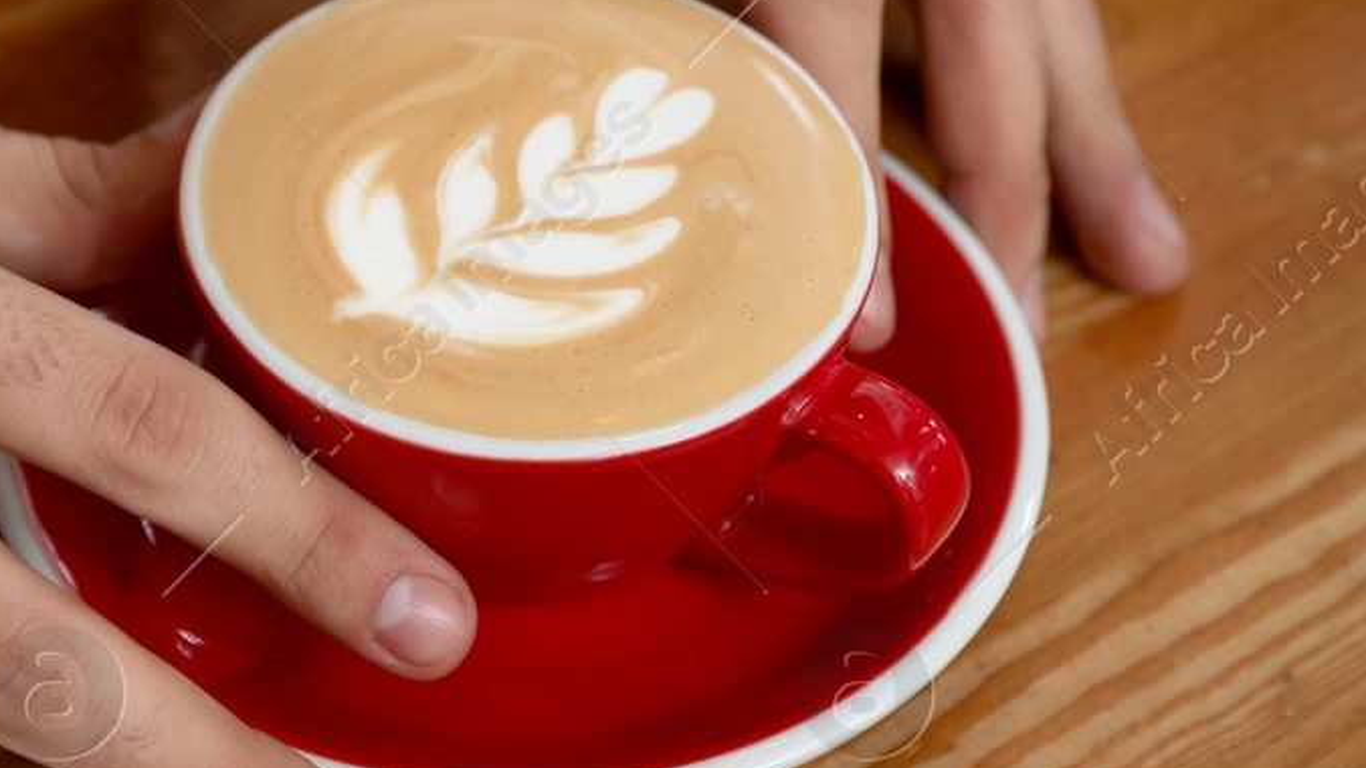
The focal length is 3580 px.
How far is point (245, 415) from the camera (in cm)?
44.4
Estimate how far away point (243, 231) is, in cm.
45.1
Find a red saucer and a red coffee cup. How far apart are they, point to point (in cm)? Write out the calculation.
Red saucer: at (617, 645), depth ≈ 47.2 cm
Red coffee cup: at (649, 488), depth ≈ 44.3 cm
Gap in the image plane ≈ 2.3 cm
Depth gap = 47.2 - 44.3 = 2.9 cm
Distance = √(gap in the image plane² + depth gap²) = √(2.3² + 2.9²) = 3.7 cm
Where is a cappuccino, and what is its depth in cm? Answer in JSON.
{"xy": [536, 205], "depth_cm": 45.7}
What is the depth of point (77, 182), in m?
0.49
